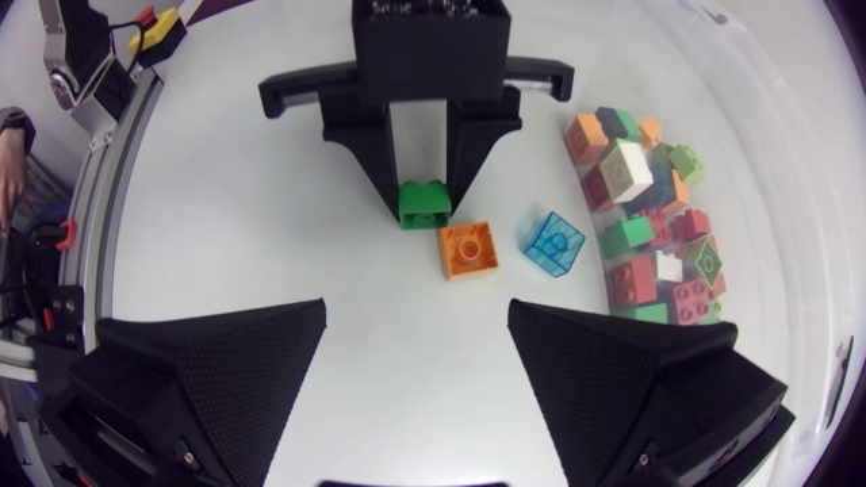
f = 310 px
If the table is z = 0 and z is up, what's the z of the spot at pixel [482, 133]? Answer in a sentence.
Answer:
Measured up from the table, the spot at pixel [482, 133] is at 8.3 cm.
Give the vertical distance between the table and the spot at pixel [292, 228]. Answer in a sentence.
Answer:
Measured up from the table, the spot at pixel [292, 228] is at 0.0 cm.
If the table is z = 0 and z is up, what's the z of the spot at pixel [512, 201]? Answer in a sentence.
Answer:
Relative to the table, the height of the spot at pixel [512, 201] is 0.0 cm.
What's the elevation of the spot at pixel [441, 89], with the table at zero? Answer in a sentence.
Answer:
Measured up from the table, the spot at pixel [441, 89] is at 14.0 cm.
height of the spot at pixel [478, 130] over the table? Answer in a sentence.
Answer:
The spot at pixel [478, 130] is 8.5 cm above the table.
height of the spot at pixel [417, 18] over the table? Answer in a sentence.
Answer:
Relative to the table, the height of the spot at pixel [417, 18] is 16.0 cm.
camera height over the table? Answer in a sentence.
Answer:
The lens's height over the table is 20.2 cm.
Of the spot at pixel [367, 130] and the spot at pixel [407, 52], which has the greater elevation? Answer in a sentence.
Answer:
Of the spot at pixel [367, 130] and the spot at pixel [407, 52], the spot at pixel [407, 52] is higher.
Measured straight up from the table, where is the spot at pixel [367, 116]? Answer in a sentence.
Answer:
The spot at pixel [367, 116] is 8.9 cm above the table.
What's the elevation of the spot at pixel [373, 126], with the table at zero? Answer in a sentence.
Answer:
The spot at pixel [373, 126] is 8.8 cm above the table.
